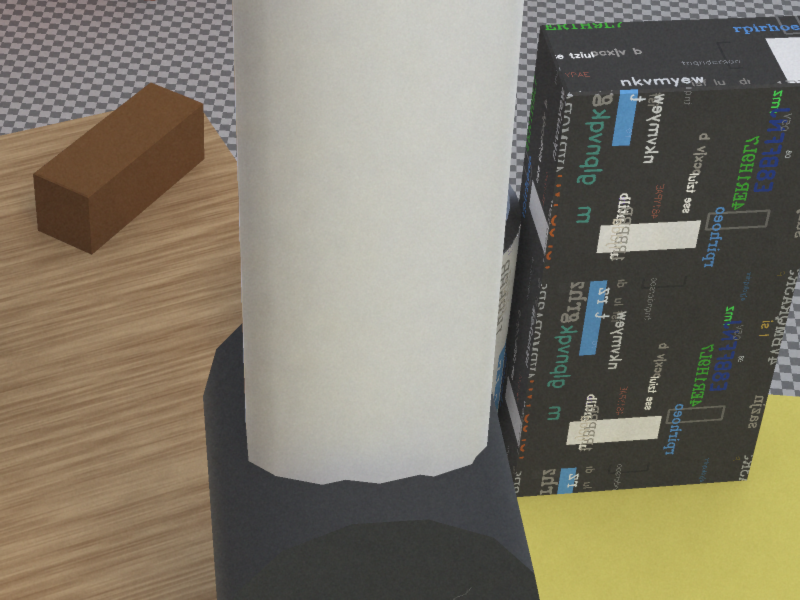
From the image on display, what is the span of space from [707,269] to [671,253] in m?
0.015

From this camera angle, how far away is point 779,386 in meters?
1.970

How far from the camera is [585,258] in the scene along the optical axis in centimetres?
60.1

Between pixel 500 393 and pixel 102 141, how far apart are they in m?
0.201

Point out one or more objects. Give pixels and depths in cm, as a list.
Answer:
- block (119, 167): 75.2 cm

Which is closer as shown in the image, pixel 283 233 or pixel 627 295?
pixel 283 233

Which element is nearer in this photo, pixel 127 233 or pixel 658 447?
pixel 658 447

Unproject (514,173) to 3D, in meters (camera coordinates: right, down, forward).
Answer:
(0.133, -0.147, 2.223)

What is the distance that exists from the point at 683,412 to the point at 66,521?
0.213 m

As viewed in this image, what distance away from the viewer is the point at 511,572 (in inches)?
15.68

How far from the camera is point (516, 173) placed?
7.293 ft

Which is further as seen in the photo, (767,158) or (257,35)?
(767,158)

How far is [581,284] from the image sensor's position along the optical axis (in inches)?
23.92

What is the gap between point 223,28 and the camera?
242.1cm

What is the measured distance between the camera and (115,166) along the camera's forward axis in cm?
75.2

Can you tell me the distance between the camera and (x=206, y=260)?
0.758m

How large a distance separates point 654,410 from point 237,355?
24.7 centimetres

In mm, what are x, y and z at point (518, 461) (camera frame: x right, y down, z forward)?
(41, 55, 657)
